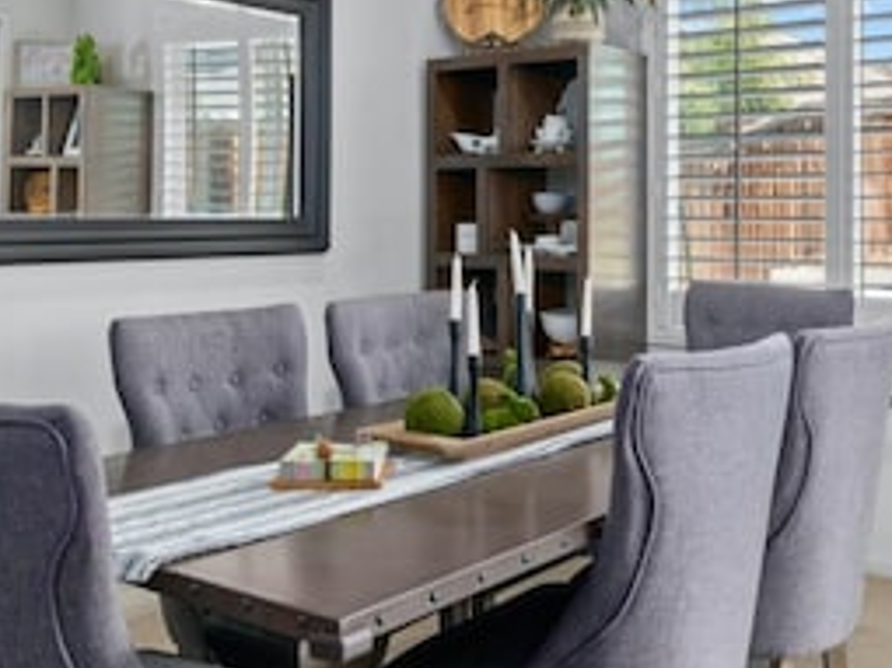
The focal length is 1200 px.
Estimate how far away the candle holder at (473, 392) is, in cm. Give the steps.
Edges: (475, 354), (472, 438)
Real size ≈ 17.8 cm
Size in pixels = √((475 − 472)² + (438 − 354)²) = 84 px
Distance = focal length × real size ÷ size in pixels = 1200 × 17.8 ÷ 84 = 254.3 cm
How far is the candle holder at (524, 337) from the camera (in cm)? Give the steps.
Edges: (521, 292), (525, 395)
Real size ≈ 24.5 cm
Size in pixels = √((525 − 521)² + (395 − 292)²) = 103 px
Distance = focal length × real size ÷ size in pixels = 1200 × 24.5 ÷ 103 = 285.4 cm
